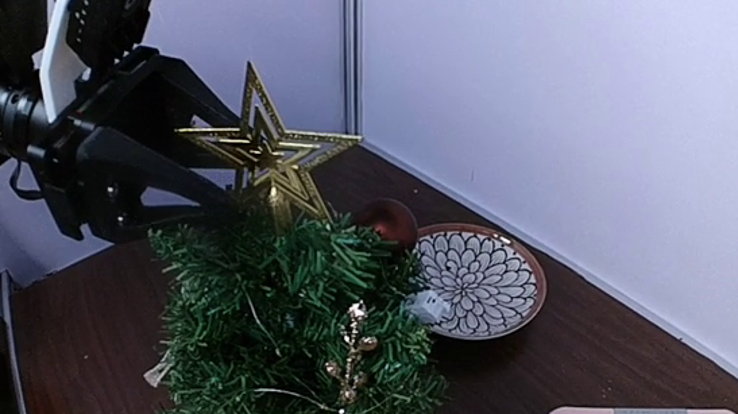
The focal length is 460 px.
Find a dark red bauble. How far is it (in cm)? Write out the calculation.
Location: (389, 217)
Endpoints: (367, 206), (417, 237)
Size in pixels = sqrt((417 - 367)^2 + (237 - 206)^2) = 59 px
Physical size: about 4.2 cm
Distance from the camera = focal length * physical size / size in pixels = 460 * 4.2 / 59 = 32.7 cm
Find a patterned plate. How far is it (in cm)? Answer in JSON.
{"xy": [482, 271], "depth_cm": 60.6}
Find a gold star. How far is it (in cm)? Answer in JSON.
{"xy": [273, 159], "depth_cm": 20.0}
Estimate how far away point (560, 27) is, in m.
0.53
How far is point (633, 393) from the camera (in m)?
0.46
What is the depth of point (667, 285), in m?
0.55
